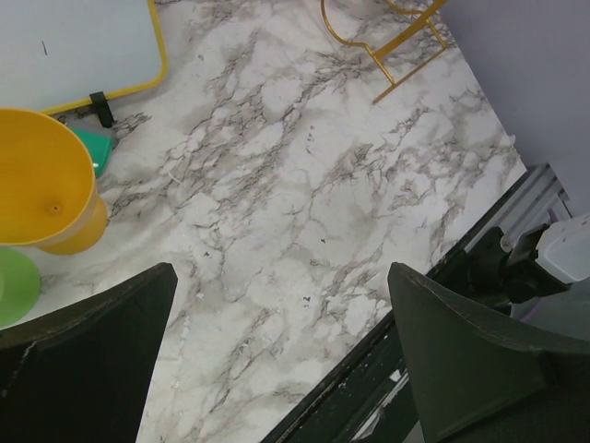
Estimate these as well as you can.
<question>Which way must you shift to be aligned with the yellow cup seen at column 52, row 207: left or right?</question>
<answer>left</answer>
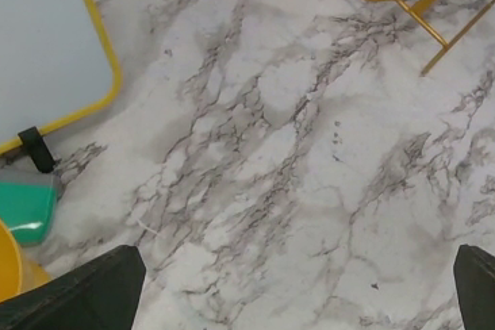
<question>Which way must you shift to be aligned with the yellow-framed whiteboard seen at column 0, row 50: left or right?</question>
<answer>left</answer>
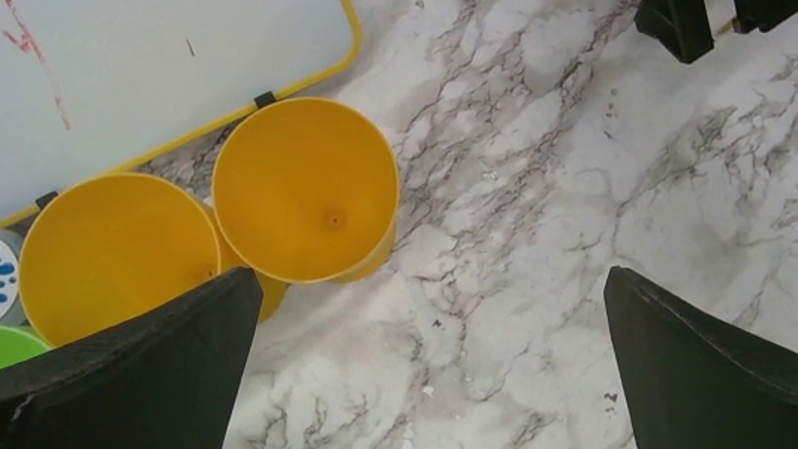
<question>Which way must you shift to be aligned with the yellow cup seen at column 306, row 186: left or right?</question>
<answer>left</answer>
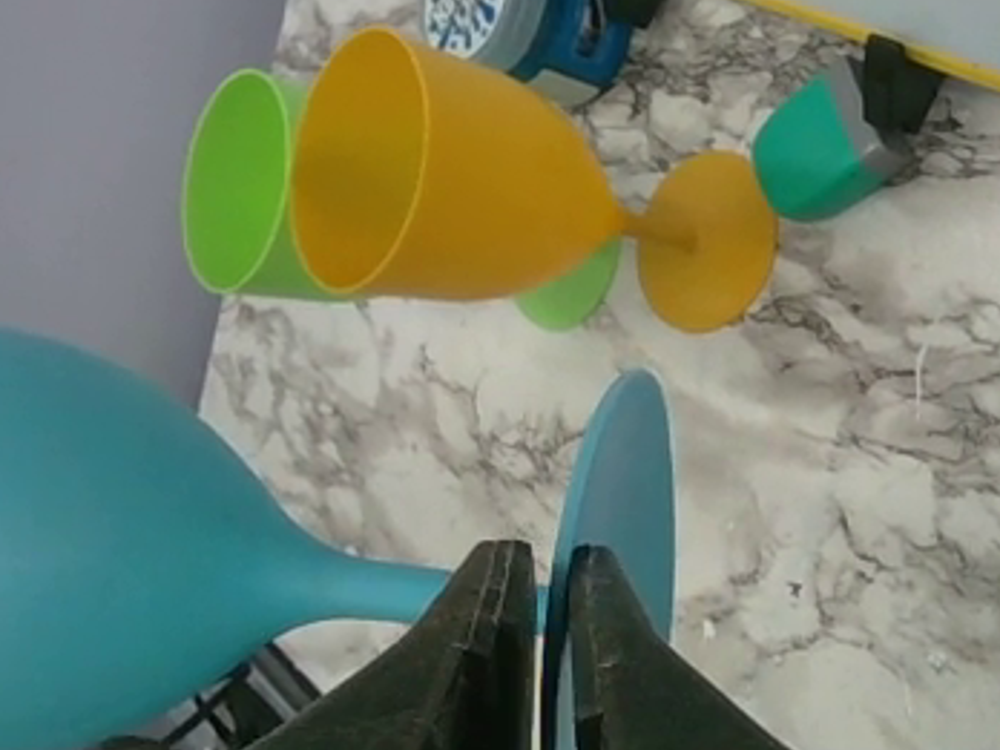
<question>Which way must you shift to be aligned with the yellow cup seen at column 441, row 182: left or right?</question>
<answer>left</answer>
